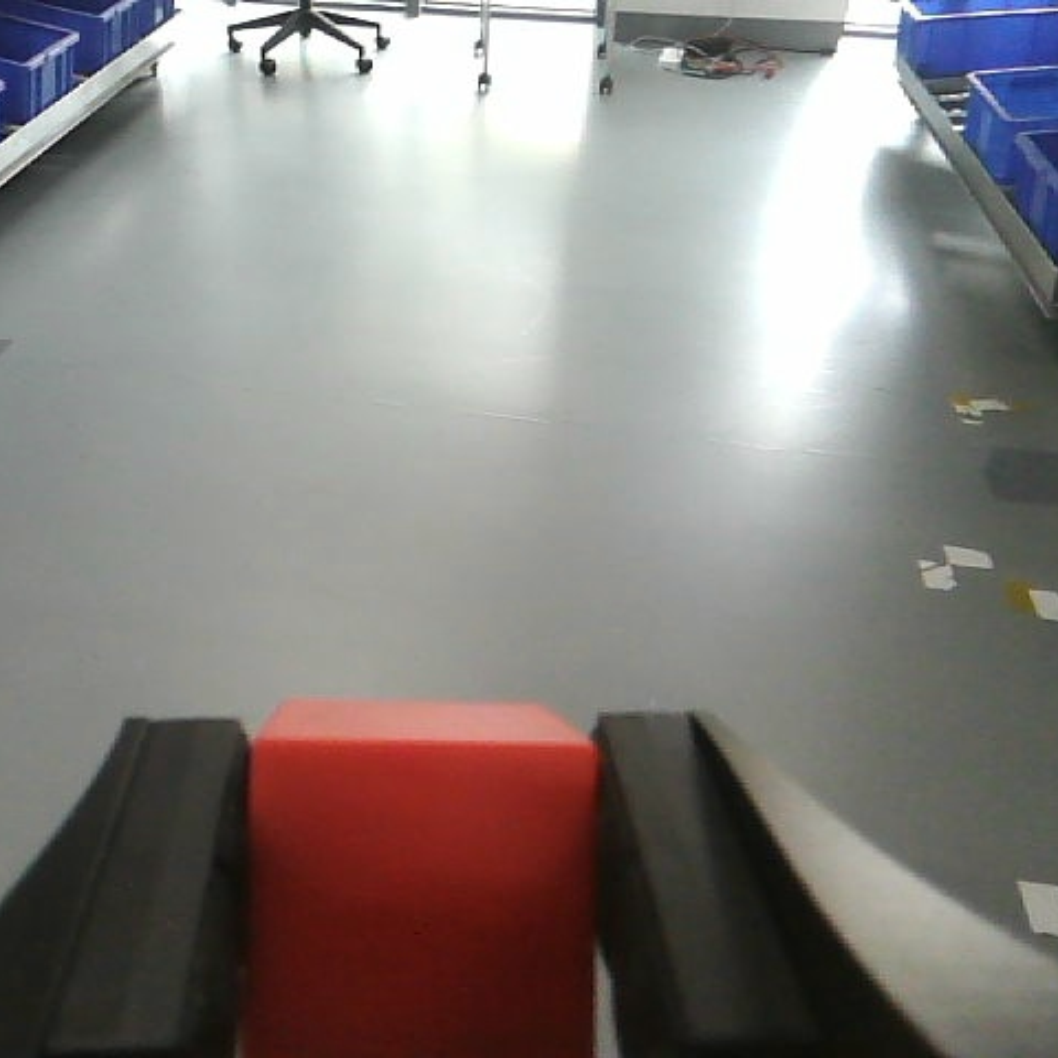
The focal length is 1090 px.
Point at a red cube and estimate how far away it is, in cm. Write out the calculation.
Position in the image: (422, 832)
Edge pixels: (252, 878), (591, 883)
Size in pixels = sqrt((591 - 252)**2 + (883 - 878)**2) = 339 px
Real size ~ 3.2 cm
Depth = focal length * real size / size in pixels = 1090 * 3.2 / 339 = 10.3 cm
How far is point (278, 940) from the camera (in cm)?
10.3
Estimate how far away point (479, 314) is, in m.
2.44
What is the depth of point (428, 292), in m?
2.53
